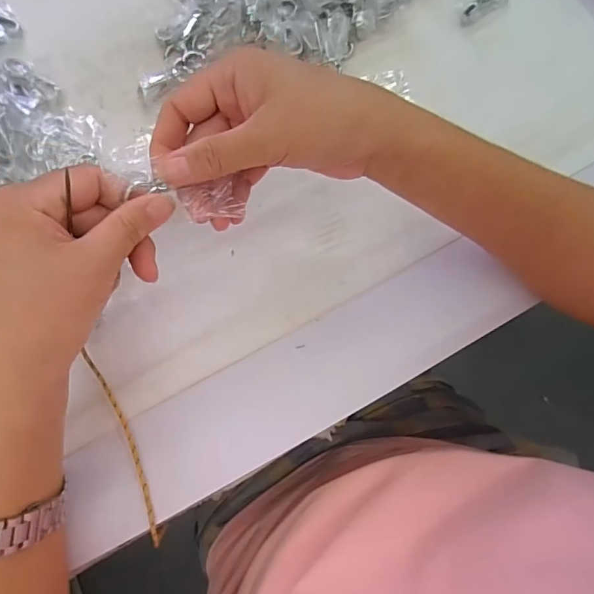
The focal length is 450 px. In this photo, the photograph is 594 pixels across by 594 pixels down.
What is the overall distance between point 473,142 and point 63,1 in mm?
411

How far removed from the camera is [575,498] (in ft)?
0.838

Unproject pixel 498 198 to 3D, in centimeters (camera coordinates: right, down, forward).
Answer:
(12.5, -6.1, 28.5)

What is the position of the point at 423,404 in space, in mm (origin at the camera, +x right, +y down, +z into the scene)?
(133, 113, 483)

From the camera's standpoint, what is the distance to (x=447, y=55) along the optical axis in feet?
1.336

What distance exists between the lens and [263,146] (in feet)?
0.831

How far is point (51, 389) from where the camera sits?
24.4cm

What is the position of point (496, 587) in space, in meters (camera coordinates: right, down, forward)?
(0.100, 0.147, 0.234)

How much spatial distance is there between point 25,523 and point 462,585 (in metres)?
0.239

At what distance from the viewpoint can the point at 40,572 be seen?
27.4cm

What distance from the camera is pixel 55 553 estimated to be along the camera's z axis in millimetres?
284

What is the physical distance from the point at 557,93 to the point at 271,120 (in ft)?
1.020

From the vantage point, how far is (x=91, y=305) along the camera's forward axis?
25.1cm

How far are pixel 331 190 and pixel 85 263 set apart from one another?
206 millimetres

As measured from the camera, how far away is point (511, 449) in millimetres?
449

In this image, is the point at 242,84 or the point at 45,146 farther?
the point at 45,146

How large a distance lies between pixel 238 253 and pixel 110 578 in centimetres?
92.7

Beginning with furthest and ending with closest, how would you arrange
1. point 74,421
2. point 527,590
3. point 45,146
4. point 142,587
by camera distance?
point 142,587, point 45,146, point 74,421, point 527,590

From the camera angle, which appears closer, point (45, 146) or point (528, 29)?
point (45, 146)

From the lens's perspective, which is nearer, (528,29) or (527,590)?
(527,590)

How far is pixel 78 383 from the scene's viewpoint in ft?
1.039

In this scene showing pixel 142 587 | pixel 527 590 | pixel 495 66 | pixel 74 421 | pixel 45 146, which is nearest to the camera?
pixel 527 590

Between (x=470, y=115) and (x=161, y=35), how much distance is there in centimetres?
28.5
